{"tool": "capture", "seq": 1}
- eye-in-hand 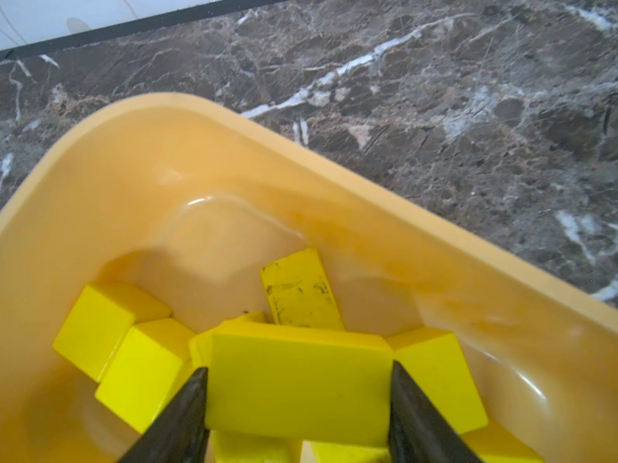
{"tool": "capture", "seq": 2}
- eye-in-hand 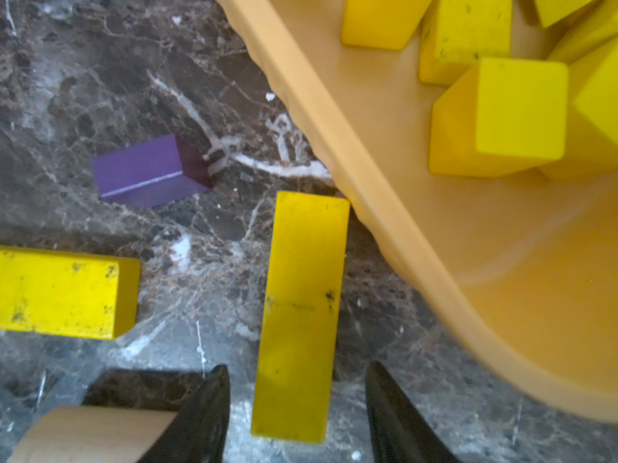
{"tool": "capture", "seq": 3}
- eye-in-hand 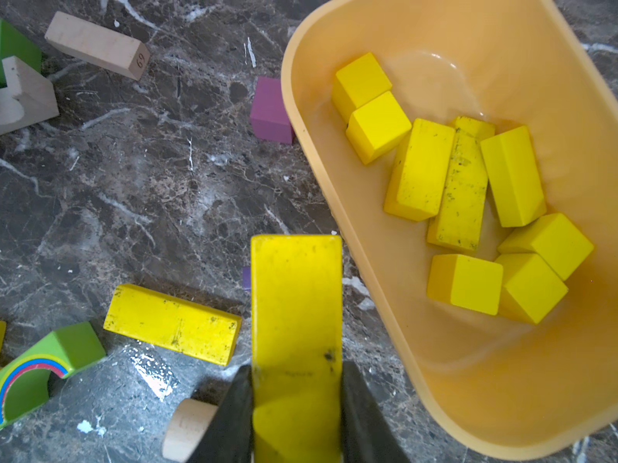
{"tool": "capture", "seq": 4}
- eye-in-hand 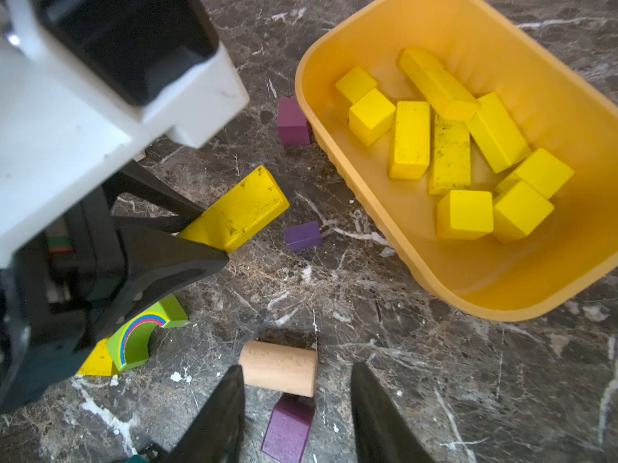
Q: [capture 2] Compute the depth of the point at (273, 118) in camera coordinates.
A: 4.7 inches.
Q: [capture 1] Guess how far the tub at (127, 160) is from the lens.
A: 4.2 inches.
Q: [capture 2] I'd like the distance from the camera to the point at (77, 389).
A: 4.4 inches.
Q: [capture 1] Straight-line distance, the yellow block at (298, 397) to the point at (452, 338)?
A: 2.6 inches.
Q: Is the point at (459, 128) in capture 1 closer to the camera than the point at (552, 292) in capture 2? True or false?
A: False.
